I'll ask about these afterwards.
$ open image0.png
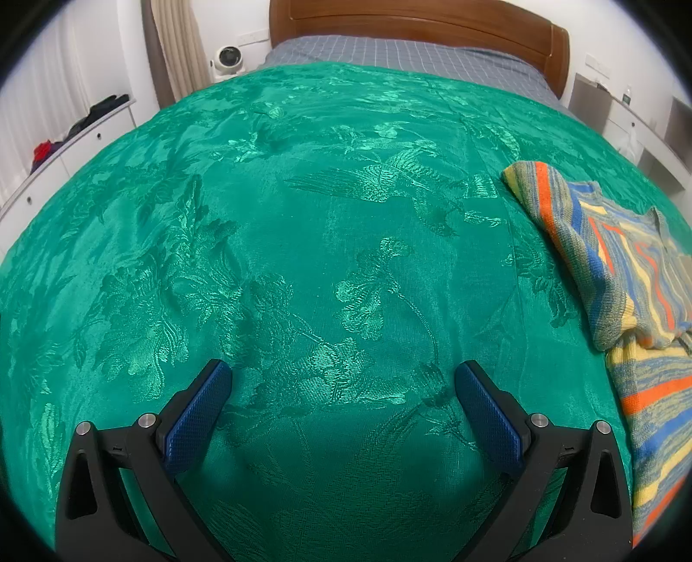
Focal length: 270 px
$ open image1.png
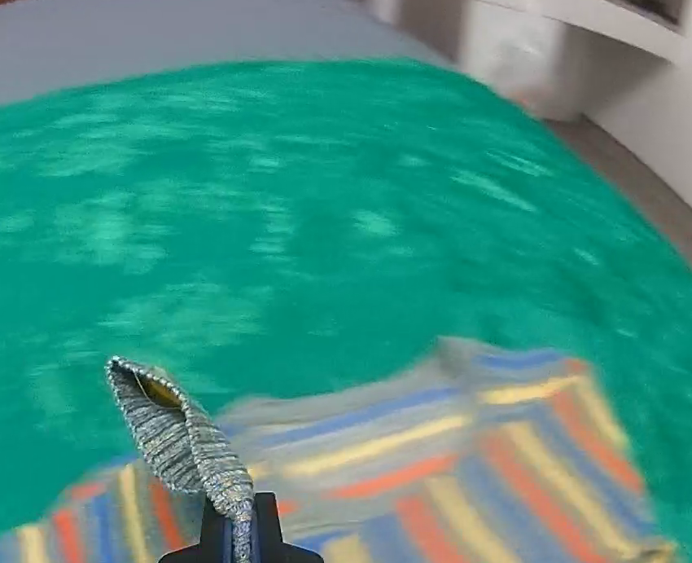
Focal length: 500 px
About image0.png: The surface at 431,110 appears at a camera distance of 10.9 inches.
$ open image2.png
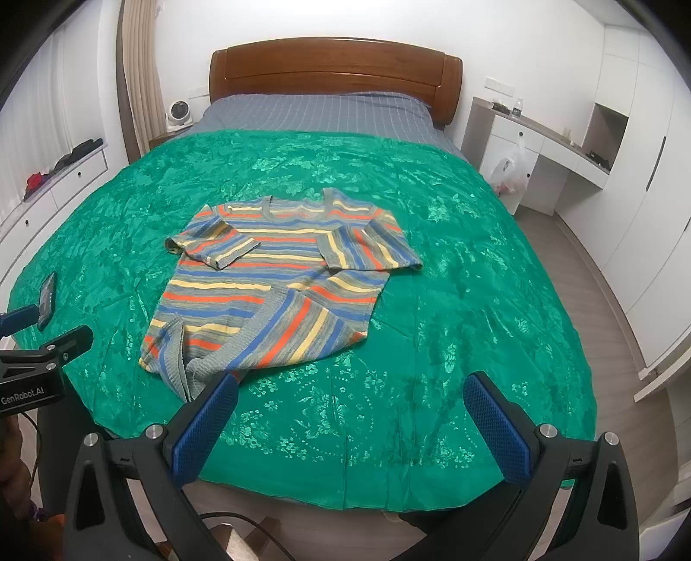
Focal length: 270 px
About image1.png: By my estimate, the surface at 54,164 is 21.2 inches from the camera.
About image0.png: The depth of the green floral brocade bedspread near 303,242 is 5.0 inches.
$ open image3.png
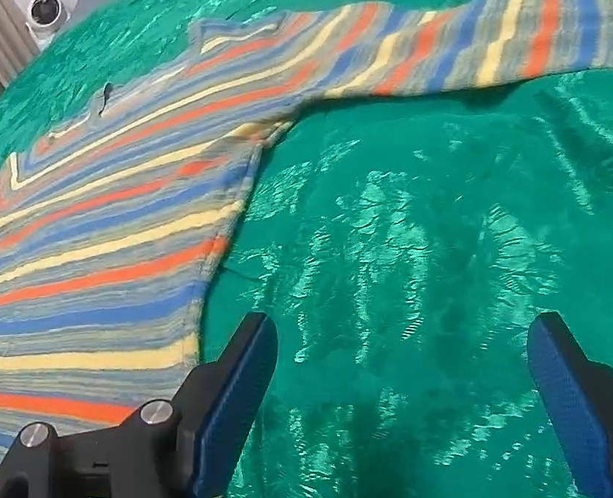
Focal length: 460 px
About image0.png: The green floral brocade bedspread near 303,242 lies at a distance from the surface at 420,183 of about 3.4 inches.
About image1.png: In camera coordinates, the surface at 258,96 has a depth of 28.1 inches.
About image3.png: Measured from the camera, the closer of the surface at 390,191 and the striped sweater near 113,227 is the surface at 390,191.
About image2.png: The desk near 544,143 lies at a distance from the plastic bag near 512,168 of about 13.3 inches.
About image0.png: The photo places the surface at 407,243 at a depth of 4.9 inches.
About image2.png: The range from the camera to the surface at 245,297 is 14.4 inches.
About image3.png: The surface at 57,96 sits 24.8 inches from the camera.
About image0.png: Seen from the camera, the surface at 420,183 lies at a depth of 6.2 inches.
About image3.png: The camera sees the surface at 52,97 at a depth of 25.6 inches.
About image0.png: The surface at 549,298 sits 4.1 inches from the camera.
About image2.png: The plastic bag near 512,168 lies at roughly 50.8 inches from the camera.
